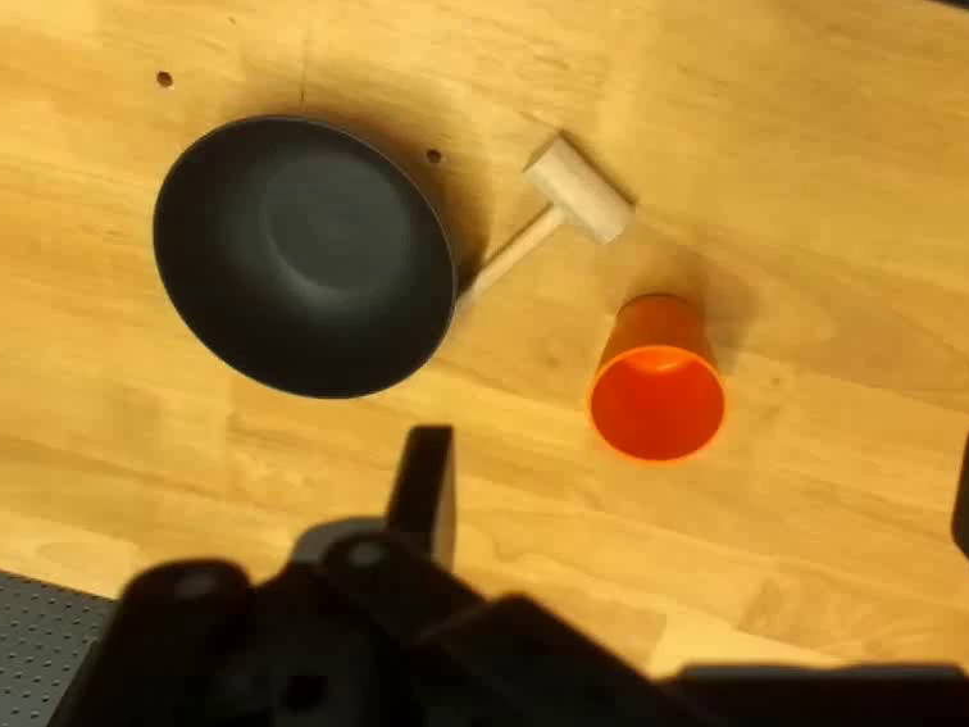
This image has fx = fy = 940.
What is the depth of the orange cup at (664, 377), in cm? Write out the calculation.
True span ~ 9.5 cm
Opposite edges: (635, 458), (691, 305)
Apparent span = sqrt((691 - 635)**2 + (458 - 305)**2) = 163 px
Depth = focal length * true span / apparent span = 940 * 9.5 / 163 = 54.8 cm
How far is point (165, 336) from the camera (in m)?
0.64
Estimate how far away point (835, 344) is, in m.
0.57
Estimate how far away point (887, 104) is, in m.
0.50
